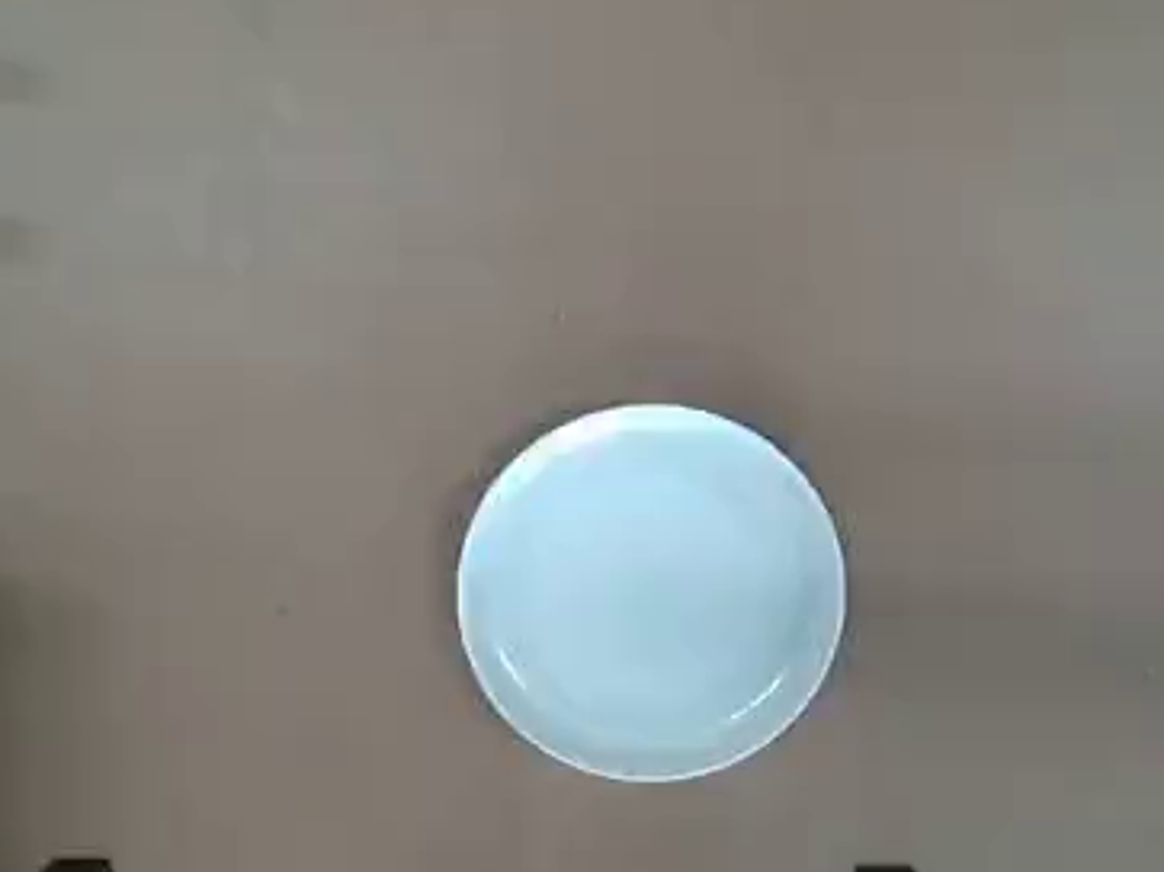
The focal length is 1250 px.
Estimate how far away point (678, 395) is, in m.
0.598
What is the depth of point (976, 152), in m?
0.580
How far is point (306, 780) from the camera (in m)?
0.629
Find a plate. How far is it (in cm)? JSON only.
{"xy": [649, 559], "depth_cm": 60.0}
